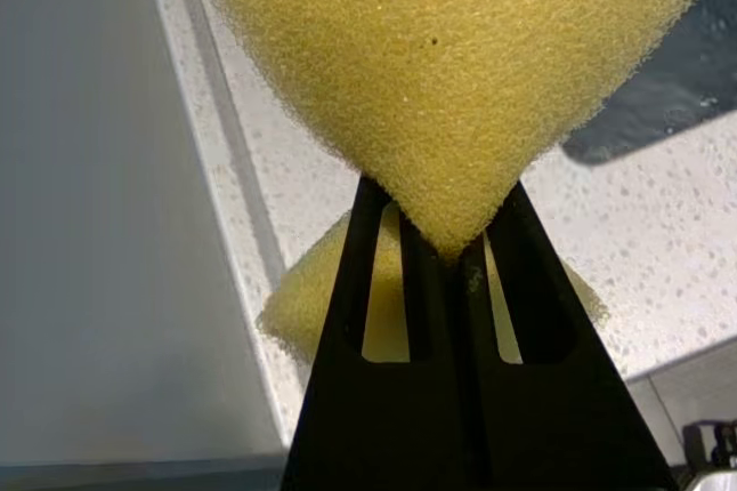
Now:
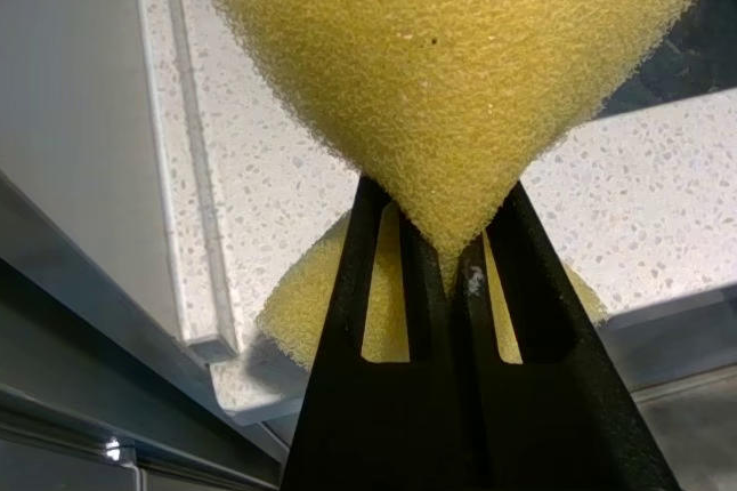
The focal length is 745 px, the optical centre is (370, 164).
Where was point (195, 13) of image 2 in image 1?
[244, 93]
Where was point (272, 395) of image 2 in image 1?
hidden
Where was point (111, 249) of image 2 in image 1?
[203, 417]
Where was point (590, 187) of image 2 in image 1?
[661, 217]
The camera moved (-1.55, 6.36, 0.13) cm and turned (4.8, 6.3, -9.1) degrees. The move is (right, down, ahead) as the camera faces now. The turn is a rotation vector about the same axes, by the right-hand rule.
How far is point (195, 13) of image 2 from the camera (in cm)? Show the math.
Same point in image 1: (244, 93)
Lens distortion: small
Without the rotation = (244, 93) rotated by (-4.8, -6.3, 9.1) degrees = (167, 129)
Disparity in y = 129 − 13 = 116 px
Pixels from centre = 129 − 164 = -35 px
Depth = (focal length × move down − pixels from centre × move ahead) ÷ disparity = (745 × 6.36 − (-35) × 0.13) ÷ 116 = (4738.2 − (-4.55)) ÷ 116 = 4742.75 ÷ 116 = 40.9 cm
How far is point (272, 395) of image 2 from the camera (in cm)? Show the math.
Same point in image 1: hidden, so can't triangulate
Estimated depth ≈ 32.4 cm
